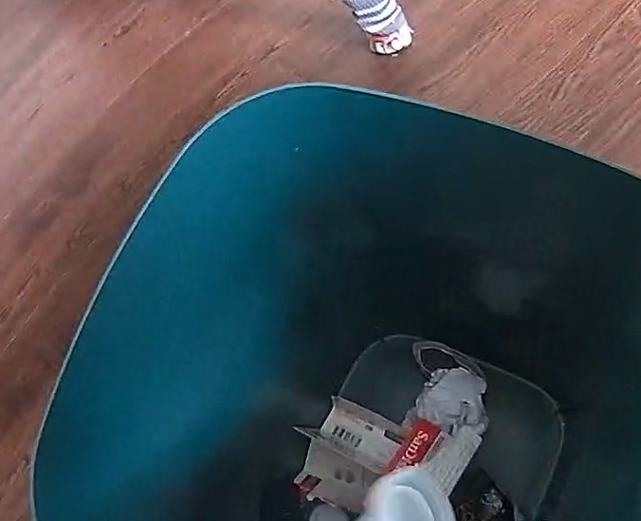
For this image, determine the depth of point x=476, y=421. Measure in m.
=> Roughly 0.387 m.
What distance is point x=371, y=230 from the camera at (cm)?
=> Roughly 32.2 cm.
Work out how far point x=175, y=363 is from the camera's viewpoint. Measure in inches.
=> Roughly 10.8 in.
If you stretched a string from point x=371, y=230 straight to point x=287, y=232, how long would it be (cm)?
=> Roughly 4.7 cm.
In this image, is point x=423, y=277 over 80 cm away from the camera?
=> No.
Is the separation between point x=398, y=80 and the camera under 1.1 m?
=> Yes.
